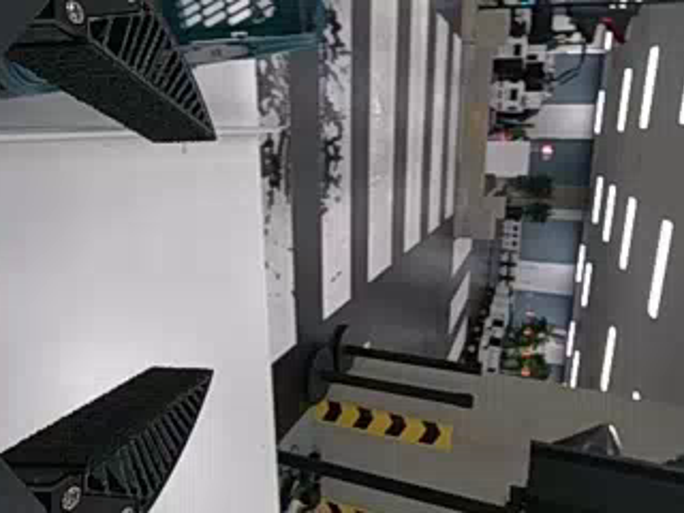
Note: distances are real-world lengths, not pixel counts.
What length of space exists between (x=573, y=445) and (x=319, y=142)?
5.913ft

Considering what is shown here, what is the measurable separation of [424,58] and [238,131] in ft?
13.355

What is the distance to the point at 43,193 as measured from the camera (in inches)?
14.58

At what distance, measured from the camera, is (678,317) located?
463.3 centimetres

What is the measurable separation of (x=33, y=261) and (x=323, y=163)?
219.0cm

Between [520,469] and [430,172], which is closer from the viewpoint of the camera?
[520,469]

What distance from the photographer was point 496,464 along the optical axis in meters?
2.306

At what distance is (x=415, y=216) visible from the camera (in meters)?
4.449

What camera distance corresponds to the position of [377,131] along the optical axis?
10.521 ft

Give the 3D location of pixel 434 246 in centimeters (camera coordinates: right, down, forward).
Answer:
(109.8, -11.3, 537.1)

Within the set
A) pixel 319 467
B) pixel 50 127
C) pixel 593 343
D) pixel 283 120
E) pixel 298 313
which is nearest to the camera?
pixel 50 127

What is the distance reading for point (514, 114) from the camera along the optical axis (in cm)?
916.6

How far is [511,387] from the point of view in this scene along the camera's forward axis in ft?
9.338

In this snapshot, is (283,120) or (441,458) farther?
(441,458)

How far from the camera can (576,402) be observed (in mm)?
2667

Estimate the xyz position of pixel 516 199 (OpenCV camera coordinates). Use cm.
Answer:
(500.0, -162.4, 1291.5)

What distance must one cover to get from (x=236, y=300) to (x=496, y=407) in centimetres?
242.1

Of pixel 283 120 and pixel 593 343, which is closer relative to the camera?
pixel 283 120

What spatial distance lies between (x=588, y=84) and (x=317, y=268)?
480.27 inches

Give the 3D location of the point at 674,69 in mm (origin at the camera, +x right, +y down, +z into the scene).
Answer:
(4394, -2479, 5746)

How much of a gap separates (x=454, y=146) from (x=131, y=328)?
5845mm

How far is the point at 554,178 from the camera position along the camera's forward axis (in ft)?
40.794

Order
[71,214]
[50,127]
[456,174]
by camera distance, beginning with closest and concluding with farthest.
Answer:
[50,127] → [71,214] → [456,174]
